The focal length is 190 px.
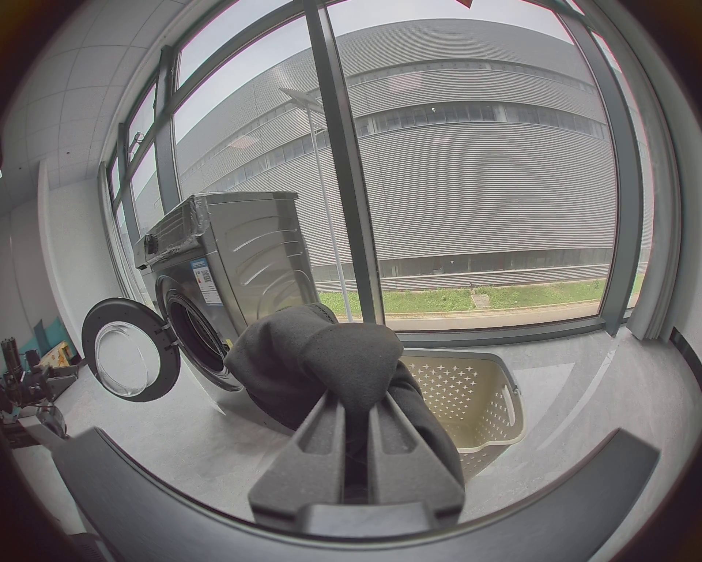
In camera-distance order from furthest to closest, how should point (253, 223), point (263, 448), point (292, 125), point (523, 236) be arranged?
point (292, 125), point (523, 236), point (263, 448), point (253, 223)

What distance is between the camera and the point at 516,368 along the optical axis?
0.65 m

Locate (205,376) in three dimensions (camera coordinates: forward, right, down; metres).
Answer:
(0.608, -0.599, 0.391)

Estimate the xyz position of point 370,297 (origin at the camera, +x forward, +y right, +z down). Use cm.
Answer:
(85.2, 8.4, 7.5)

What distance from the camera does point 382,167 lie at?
70.4 centimetres

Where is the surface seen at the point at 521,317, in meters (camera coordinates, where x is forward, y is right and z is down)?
(0.795, 0.914, 0.195)

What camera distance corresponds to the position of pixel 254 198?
1.490 feet

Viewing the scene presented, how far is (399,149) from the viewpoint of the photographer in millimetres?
664

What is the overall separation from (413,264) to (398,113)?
659 mm

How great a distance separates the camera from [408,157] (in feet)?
2.18

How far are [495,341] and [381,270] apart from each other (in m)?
0.73

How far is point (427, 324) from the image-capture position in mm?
968

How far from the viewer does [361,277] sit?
82.6 centimetres

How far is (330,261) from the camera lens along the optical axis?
0.97 m

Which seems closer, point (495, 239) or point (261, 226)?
point (261, 226)

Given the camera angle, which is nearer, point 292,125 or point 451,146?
point 451,146

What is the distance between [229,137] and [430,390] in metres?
1.62

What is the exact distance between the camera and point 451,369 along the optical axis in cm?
46.8

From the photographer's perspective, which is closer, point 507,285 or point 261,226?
point 261,226

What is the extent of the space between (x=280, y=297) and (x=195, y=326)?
468mm

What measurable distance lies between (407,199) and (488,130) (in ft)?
1.52

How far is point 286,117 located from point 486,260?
1.20m

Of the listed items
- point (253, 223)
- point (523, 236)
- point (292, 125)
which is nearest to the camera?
point (253, 223)
